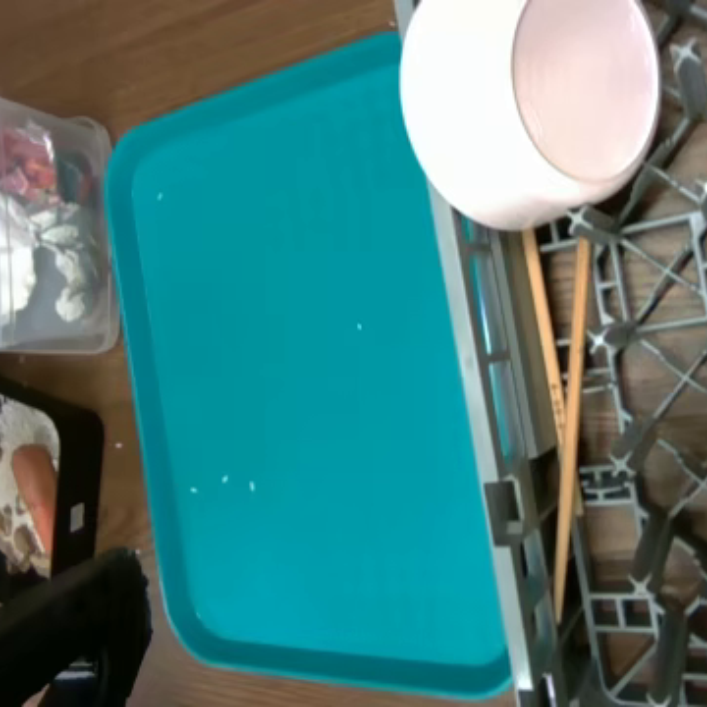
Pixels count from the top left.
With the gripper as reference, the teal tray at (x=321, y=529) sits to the left.
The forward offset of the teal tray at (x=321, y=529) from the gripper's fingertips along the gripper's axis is 11 in.
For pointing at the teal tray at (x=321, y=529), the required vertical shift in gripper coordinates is down.
